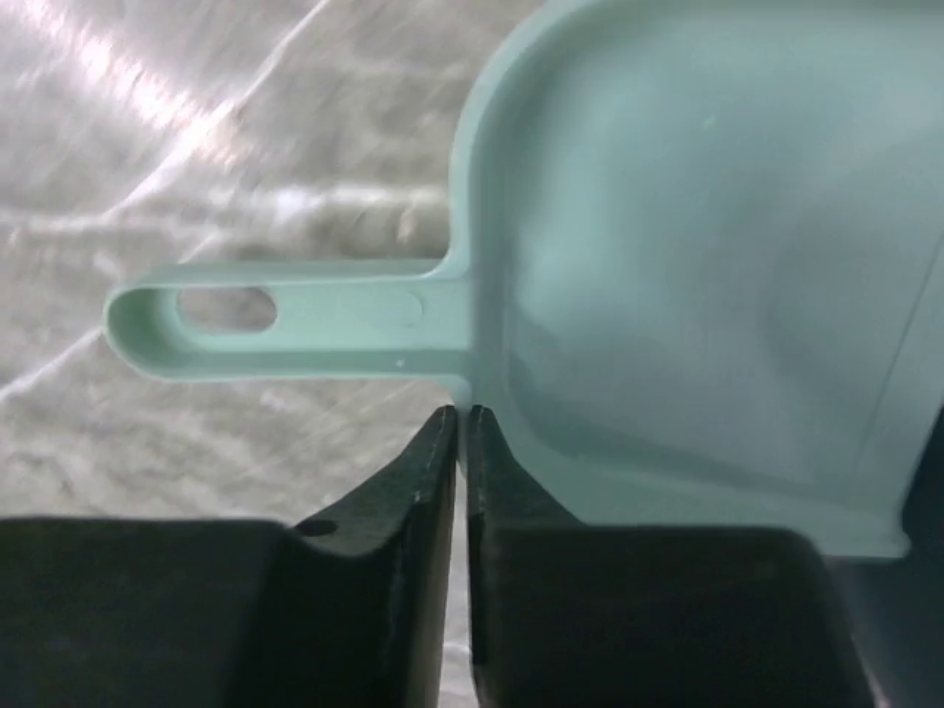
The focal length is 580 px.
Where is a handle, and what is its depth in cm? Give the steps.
Location: (356, 317)
Edge pixels: (105, 323), (471, 317)
Size in pixels = sqrt((471 - 105)^2 + (323 - 317)^2) = 366 px
Physical size: about 10.0 cm
Depth = focal length * physical size / size in pixels = 580 * 10.0 / 366 = 15.8 cm
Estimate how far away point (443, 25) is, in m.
0.13
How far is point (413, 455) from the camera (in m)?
0.11
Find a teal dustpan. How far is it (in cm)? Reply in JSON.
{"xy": [686, 288], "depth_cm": 15.4}
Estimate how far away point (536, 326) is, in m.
0.16
